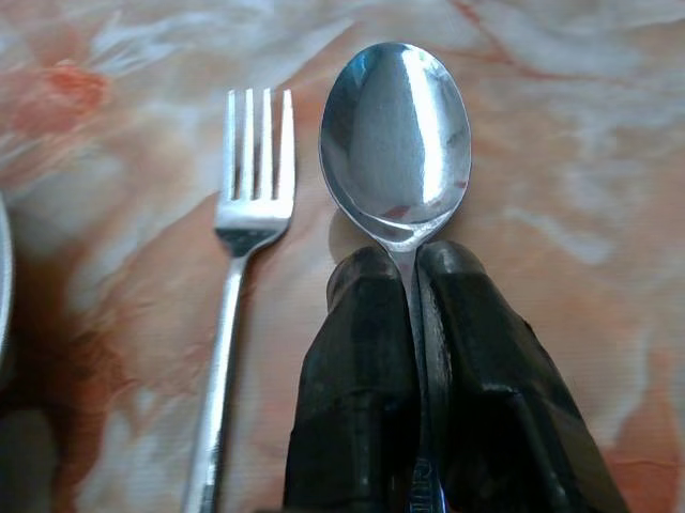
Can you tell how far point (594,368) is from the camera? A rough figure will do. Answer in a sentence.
The estimated depth of point (594,368) from the camera is 11 cm.
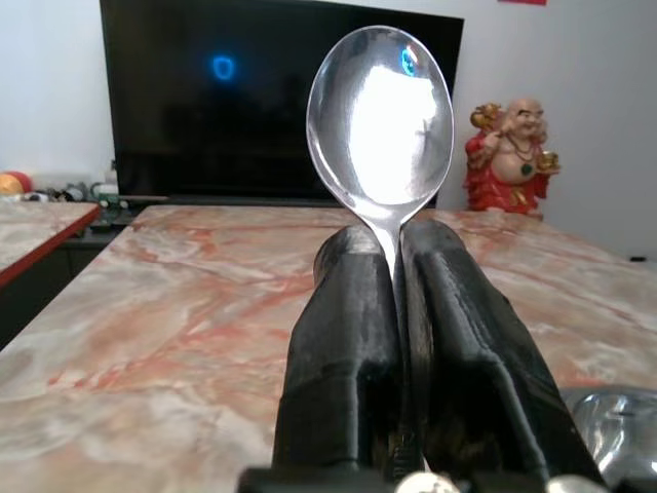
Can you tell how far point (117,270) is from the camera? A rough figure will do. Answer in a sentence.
The estimated depth of point (117,270) from the camera is 56 cm.
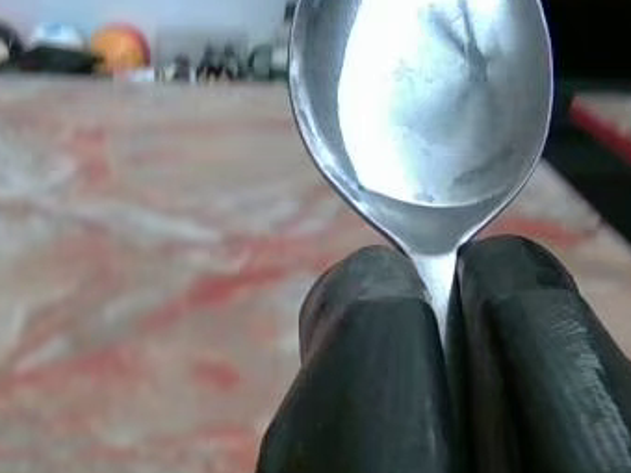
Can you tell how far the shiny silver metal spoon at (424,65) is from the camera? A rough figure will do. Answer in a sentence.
The estimated depth of the shiny silver metal spoon at (424,65) from the camera is 12 cm.
